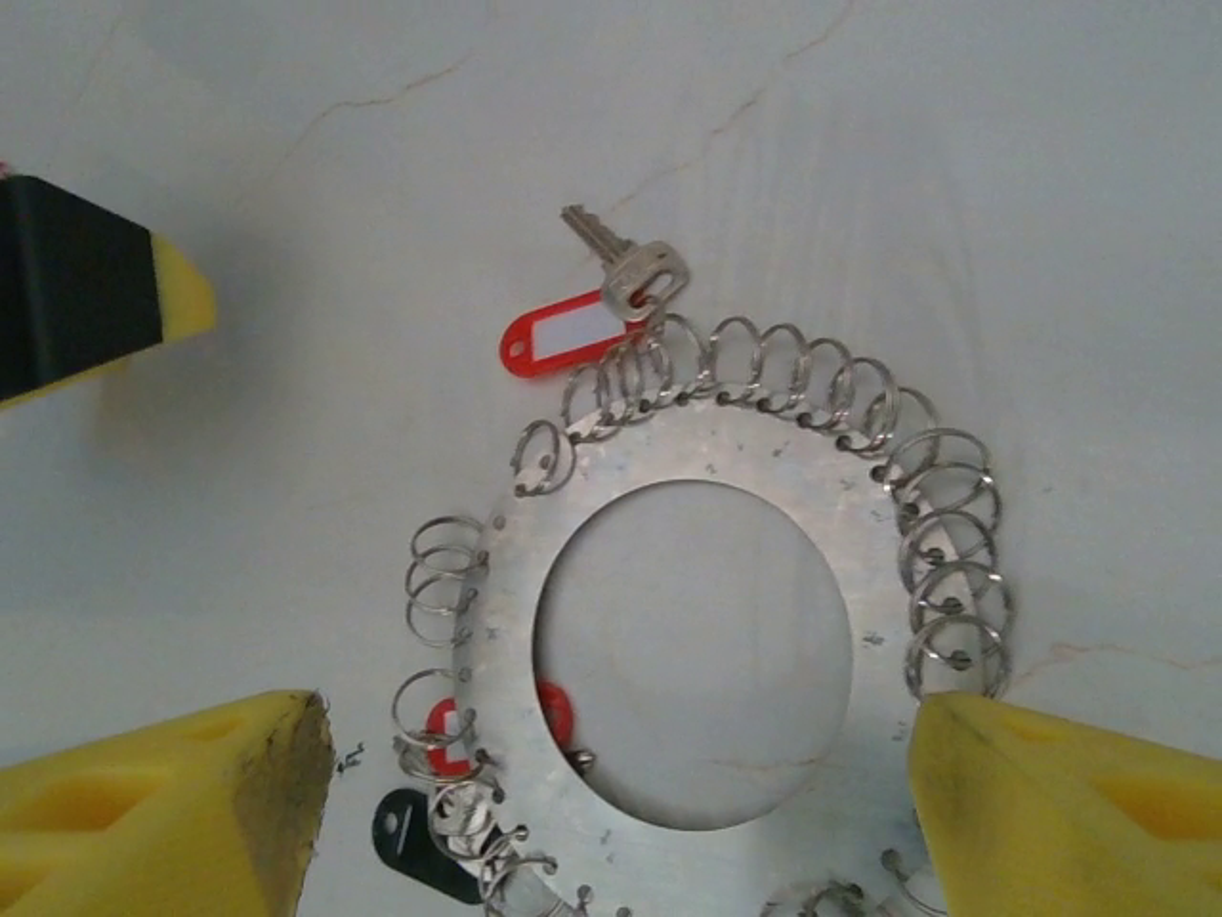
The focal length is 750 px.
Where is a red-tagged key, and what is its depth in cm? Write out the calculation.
Position in the image: (562, 335)
Edge pixels: (500, 356), (615, 319)
Size in pixels = √((615 - 500)² + (356 - 319)²) = 121 px
True size ≈ 3.8 cm
Depth = focal length × true size / size in pixels = 750 × 3.8 / 121 = 23.6 cm
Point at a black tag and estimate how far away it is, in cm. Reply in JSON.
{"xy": [405, 845], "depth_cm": 21.9}
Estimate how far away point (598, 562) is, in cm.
21.0
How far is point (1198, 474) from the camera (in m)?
0.153
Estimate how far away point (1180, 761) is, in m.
0.071
